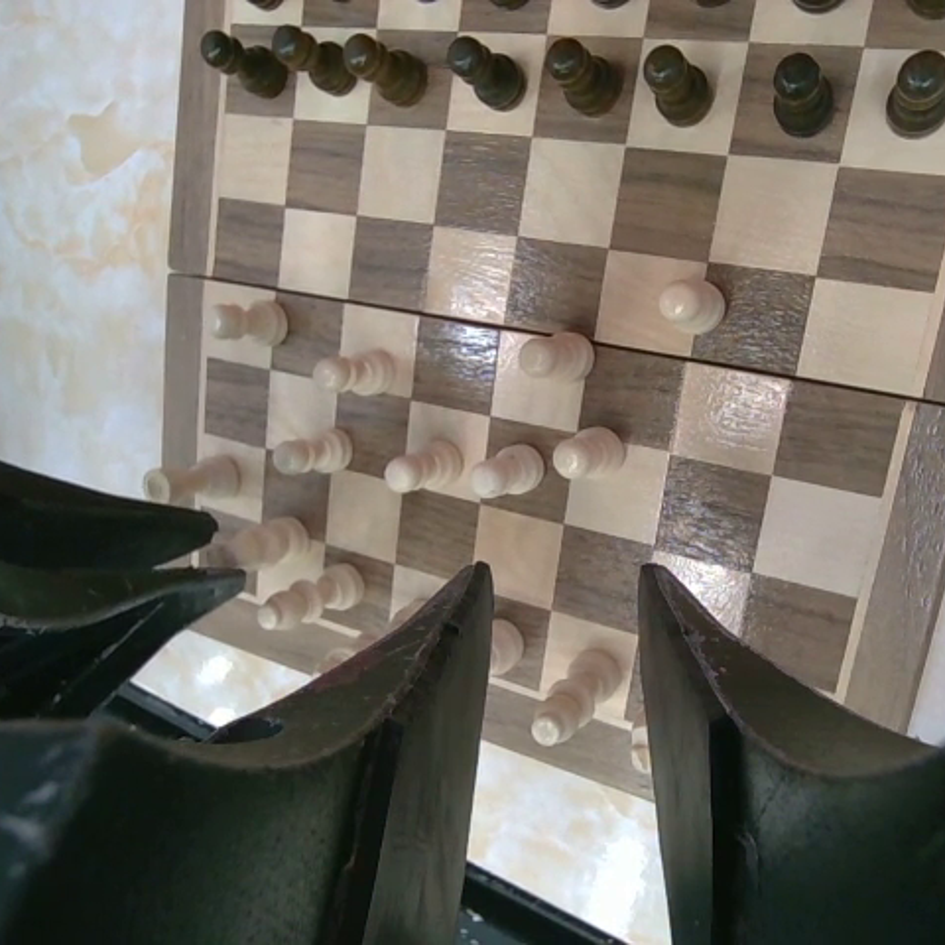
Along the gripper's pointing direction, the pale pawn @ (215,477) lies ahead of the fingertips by 105mm.
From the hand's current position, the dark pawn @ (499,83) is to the left.
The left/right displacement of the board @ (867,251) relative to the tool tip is 80mm to the right.
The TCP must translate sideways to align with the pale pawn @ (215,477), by 134mm to the left.
